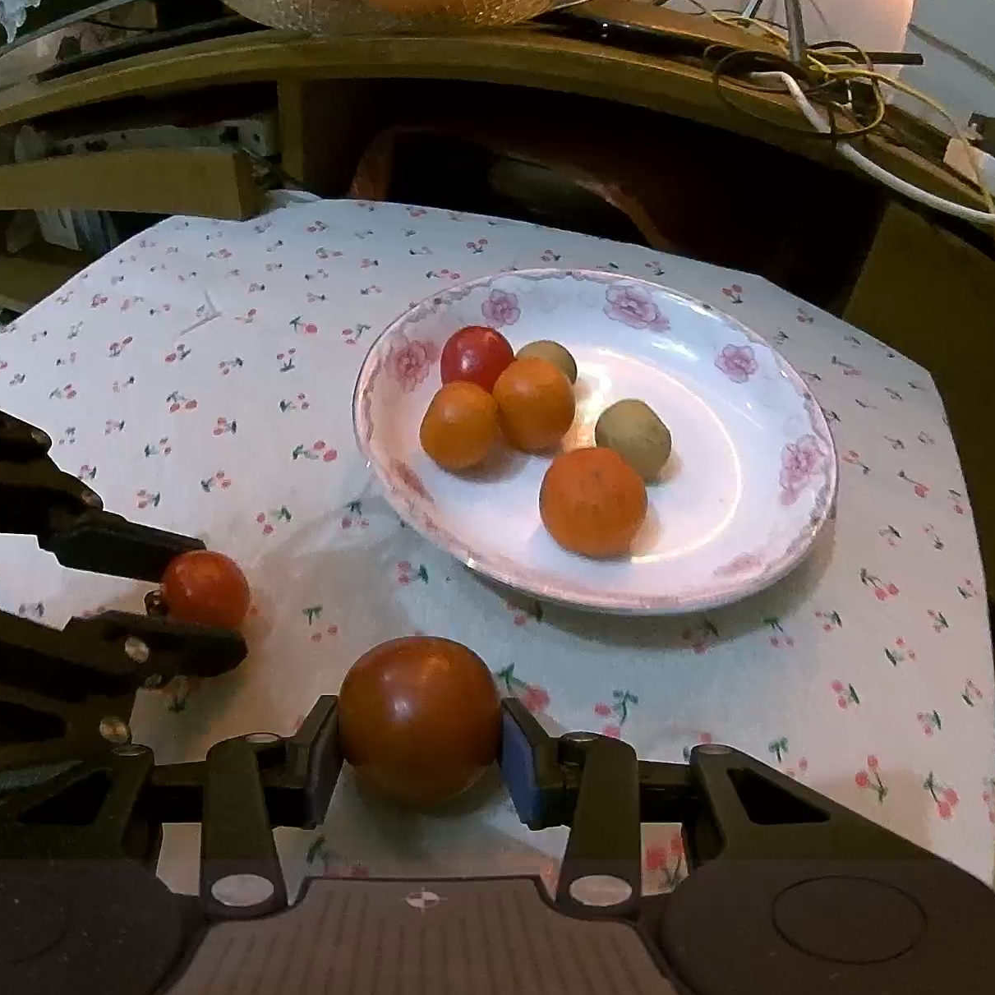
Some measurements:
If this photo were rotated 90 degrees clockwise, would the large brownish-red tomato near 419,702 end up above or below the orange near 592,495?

above

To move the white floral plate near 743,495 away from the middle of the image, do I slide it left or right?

right

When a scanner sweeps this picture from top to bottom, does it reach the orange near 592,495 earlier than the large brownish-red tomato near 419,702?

yes

